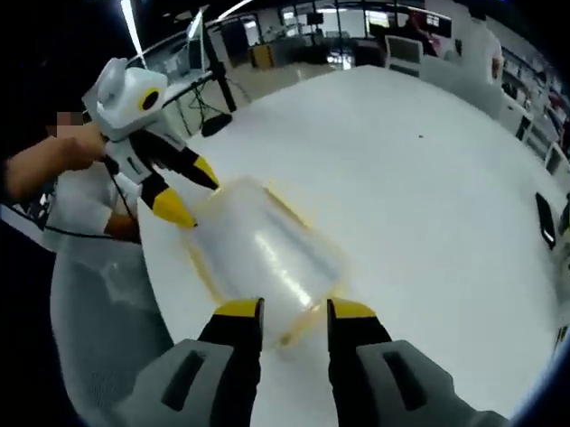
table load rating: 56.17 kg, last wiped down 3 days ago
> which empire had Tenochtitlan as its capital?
the Aztec Empire
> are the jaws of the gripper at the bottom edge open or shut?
open
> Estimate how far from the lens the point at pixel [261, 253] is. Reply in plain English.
243 millimeters.
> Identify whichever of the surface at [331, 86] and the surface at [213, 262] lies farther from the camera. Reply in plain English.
I'd go with the surface at [331, 86].
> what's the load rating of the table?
56.17 kg
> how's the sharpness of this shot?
It's soft and blurry, including the clear item on the table.
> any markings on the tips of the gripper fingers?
Yes, the black fingers have yellow tips.
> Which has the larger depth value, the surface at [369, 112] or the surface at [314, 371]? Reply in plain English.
Looks like the surface at [369, 112].
